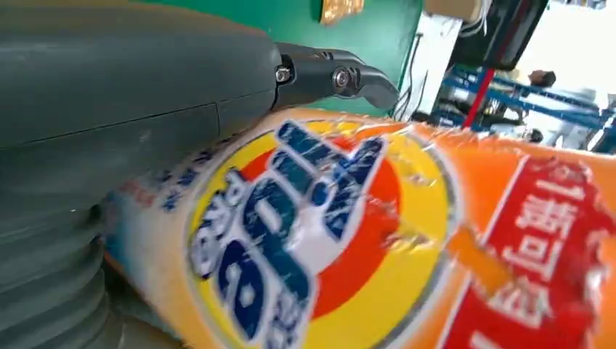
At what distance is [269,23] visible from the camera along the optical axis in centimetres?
37.5

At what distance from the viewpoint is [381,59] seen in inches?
26.94
